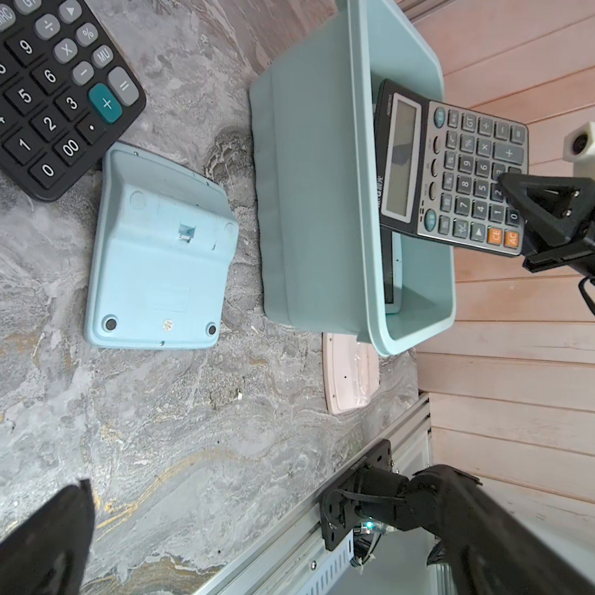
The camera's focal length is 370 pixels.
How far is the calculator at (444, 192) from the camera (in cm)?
36.2
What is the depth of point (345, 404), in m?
0.477
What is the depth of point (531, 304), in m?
0.644
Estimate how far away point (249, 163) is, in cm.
38.7
